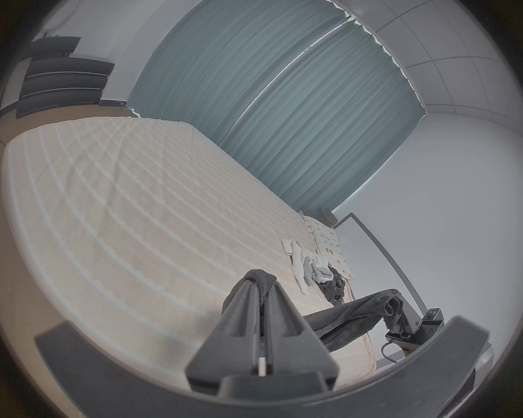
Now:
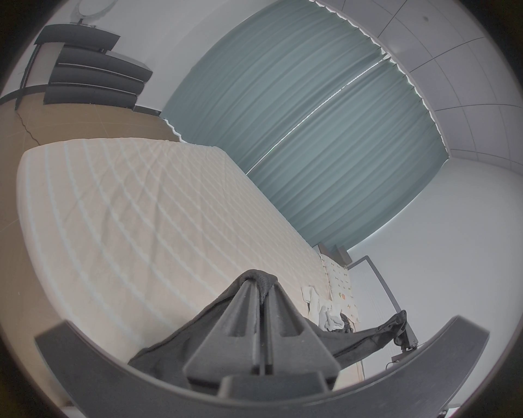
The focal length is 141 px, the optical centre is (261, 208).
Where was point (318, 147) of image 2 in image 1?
[288, 110]
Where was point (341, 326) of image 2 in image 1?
[331, 278]
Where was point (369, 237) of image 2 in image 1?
[352, 196]
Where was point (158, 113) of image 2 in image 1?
[124, 104]
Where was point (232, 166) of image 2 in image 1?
[200, 137]
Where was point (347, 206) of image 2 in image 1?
[325, 165]
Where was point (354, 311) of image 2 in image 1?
[345, 266]
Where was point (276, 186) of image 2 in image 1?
[250, 153]
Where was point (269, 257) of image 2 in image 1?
[242, 211]
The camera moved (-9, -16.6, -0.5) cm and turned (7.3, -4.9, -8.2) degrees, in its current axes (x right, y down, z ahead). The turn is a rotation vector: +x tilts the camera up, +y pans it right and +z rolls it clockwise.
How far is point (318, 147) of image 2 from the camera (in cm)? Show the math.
In image 1: (288, 110)
Lens distortion: too large to triangulate
Estimated depth ≈ 143.8 cm
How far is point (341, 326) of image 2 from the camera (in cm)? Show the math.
In image 1: (331, 278)
Lens distortion: too large to triangulate
Estimated depth ≈ 59.4 cm
